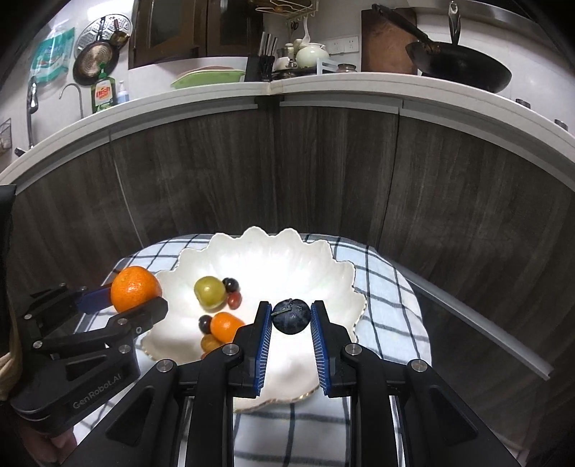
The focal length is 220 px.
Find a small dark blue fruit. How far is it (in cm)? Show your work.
Pixel: (290, 315)
Edge pixels: (287, 299), (295, 333)
Size in the image = sqrt((295 - 287)^2 + (333 - 299)^2) = 35 px
True size ≈ 1.9 cm
Depth = focal length * true size / size in the image = 220 * 1.9 / 35 = 11.9 cm
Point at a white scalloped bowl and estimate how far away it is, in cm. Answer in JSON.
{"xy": [276, 268], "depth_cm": 35.9}
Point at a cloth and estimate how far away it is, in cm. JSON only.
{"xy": [308, 431], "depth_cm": 17.3}
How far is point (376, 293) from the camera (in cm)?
32.8
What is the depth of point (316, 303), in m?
0.116
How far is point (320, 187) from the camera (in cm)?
54.8
